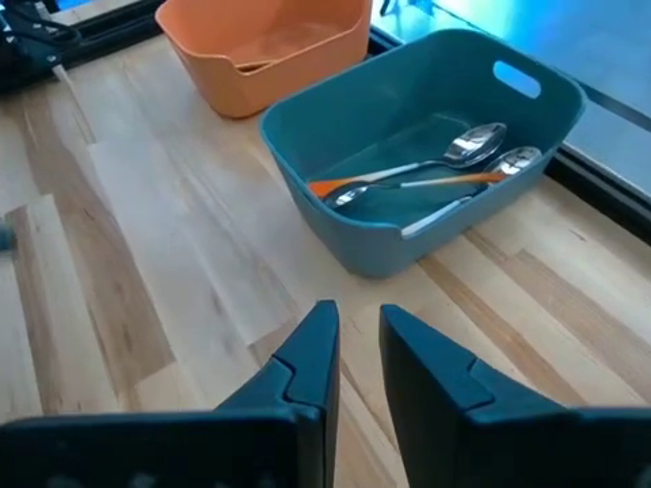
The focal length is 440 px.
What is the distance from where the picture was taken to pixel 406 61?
362 mm

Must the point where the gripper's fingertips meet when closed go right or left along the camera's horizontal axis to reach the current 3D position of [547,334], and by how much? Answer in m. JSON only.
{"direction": "right", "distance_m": 0.131}

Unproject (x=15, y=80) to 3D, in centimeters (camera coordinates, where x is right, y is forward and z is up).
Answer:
(-36.8, 51.7, 19.4)

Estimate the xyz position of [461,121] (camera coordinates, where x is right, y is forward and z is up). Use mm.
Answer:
(124, 398, 112)

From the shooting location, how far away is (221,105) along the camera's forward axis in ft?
1.437

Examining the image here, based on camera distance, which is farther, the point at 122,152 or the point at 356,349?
the point at 122,152

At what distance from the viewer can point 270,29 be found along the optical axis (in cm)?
52.3

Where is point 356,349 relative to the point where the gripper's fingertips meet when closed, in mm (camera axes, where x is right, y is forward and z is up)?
(9, 179, -50)

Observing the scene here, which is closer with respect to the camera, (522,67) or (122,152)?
(522,67)

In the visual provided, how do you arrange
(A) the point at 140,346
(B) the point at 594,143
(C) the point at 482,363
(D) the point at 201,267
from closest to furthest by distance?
(C) the point at 482,363 < (A) the point at 140,346 < (D) the point at 201,267 < (B) the point at 594,143

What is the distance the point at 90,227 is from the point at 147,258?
72mm

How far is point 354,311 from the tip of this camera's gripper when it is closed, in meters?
0.199

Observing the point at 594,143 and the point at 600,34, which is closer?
the point at 594,143

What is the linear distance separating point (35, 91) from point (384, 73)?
0.435 meters

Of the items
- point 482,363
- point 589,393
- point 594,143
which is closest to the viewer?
point 482,363

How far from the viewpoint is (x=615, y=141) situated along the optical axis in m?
1.532

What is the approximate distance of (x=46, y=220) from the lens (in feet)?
1.284

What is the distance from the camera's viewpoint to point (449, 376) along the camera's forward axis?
68 millimetres

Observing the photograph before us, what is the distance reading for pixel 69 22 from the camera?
597mm

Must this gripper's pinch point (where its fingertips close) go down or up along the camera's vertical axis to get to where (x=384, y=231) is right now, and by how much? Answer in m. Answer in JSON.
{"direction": "up", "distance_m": 0.026}

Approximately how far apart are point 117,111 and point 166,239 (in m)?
0.209

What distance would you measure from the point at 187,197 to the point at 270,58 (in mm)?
224

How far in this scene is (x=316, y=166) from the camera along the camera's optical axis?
0.380m

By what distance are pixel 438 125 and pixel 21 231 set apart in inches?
15.23

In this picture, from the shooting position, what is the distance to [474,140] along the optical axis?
365mm

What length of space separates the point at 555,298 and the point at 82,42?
0.608m

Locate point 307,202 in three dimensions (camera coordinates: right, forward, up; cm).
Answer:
(-1.1, 27.7, 2.6)
